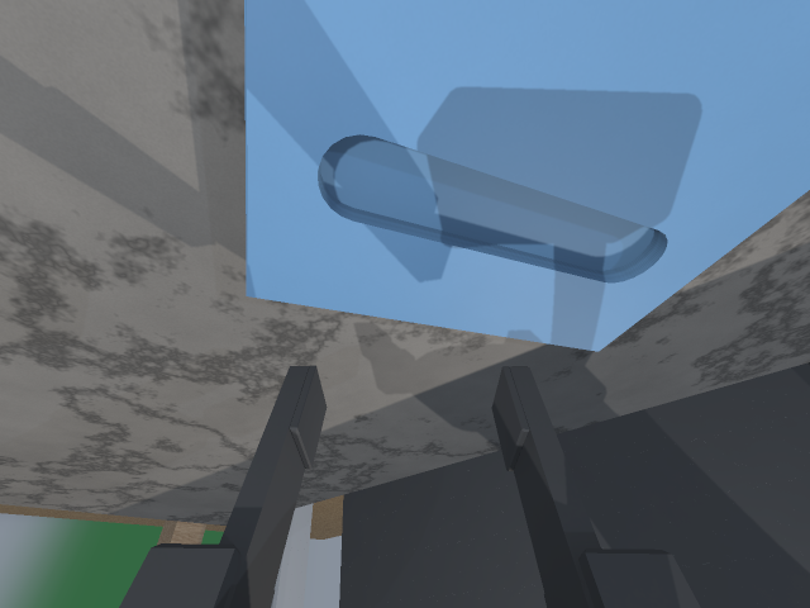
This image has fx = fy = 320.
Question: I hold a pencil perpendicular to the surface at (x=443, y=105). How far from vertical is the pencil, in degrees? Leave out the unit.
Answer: 0

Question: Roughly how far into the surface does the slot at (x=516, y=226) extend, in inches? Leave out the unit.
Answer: 0.3

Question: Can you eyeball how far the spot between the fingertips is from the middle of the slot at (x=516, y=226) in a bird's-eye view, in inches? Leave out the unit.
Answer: 2.3

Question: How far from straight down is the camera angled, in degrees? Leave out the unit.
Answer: 47

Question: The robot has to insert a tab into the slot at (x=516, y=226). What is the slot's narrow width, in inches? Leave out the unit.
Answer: 1.0

